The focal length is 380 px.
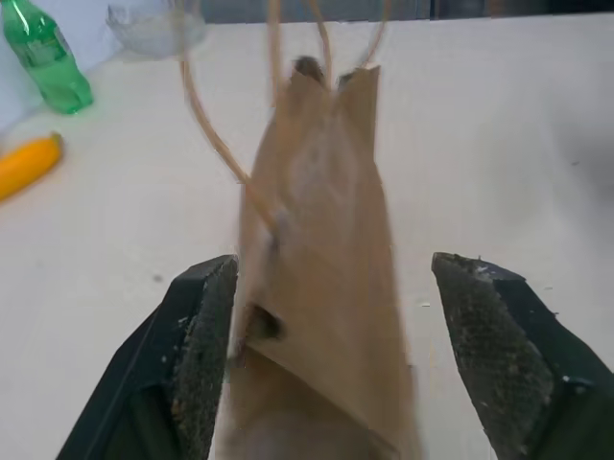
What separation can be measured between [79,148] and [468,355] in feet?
1.62

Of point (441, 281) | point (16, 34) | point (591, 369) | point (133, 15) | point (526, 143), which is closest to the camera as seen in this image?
point (591, 369)

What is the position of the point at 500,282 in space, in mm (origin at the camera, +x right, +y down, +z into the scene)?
(39, 10, 77)

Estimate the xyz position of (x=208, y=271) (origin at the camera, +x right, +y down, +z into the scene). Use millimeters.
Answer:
(-22, 8, 84)

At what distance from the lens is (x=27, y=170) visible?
398 millimetres

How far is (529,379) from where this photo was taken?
64mm

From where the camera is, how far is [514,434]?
0.225 feet

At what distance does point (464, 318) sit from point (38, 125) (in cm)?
59.2

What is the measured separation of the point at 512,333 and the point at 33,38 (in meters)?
0.61

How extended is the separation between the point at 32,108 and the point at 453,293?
63.8 cm

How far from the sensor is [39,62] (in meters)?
0.49

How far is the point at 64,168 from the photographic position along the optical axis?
0.42m

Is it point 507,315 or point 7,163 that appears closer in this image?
point 507,315

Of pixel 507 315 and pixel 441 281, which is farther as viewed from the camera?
pixel 441 281

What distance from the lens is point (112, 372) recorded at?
0.06m

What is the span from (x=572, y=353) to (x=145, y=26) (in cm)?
71.4

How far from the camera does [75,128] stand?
1.577 ft

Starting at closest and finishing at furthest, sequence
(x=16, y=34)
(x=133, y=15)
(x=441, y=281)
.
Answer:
(x=441, y=281) → (x=16, y=34) → (x=133, y=15)

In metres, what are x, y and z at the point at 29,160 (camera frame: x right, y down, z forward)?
(-0.298, -0.079, 0.399)

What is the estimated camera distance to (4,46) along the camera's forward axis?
48.8 cm

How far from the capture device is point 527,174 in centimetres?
32.7
